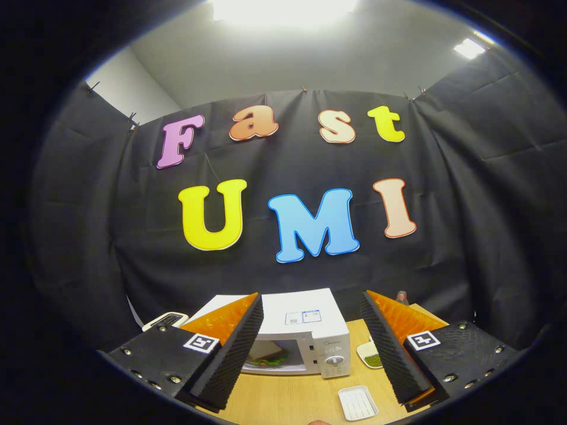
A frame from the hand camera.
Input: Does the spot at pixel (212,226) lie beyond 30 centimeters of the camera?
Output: yes
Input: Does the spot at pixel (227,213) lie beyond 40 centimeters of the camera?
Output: yes
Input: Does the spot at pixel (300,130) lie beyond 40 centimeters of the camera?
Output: yes
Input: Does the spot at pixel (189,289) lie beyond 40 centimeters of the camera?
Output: yes
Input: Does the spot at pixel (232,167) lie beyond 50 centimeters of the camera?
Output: yes
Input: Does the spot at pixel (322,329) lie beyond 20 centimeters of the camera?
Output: yes
